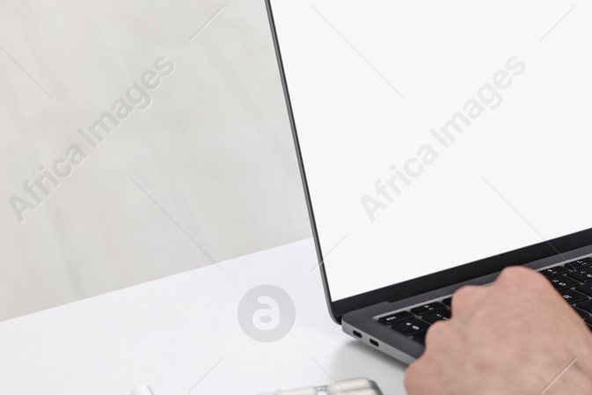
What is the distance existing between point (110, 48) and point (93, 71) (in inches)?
5.4

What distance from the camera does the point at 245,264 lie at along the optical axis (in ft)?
2.80

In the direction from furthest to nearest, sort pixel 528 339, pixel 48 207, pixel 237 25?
pixel 237 25
pixel 48 207
pixel 528 339

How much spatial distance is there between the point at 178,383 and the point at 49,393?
71 millimetres

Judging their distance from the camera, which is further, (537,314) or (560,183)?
(560,183)

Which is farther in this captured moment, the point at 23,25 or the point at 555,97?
the point at 23,25

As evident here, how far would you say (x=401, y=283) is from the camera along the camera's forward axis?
0.76 metres

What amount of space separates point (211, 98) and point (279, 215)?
1.75ft

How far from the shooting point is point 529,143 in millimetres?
790

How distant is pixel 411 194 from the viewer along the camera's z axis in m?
0.76

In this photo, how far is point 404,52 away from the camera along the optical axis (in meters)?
0.77

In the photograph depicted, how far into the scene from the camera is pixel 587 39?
809 millimetres

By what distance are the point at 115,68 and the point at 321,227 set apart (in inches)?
82.3

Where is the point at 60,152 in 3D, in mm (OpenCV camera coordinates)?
(-444, -87, 2405)

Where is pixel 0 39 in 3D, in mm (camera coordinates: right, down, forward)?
(-687, -373, 2968)

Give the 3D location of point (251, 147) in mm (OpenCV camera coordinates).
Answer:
(-85, -97, 2391)

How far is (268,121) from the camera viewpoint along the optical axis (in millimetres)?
2489

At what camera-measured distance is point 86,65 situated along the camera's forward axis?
9.18 ft

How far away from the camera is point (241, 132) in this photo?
96.5 inches

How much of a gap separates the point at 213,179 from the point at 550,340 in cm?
169

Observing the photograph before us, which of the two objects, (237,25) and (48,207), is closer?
(48,207)

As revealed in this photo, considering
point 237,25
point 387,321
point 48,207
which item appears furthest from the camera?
point 237,25

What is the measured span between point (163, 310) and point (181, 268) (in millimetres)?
1203
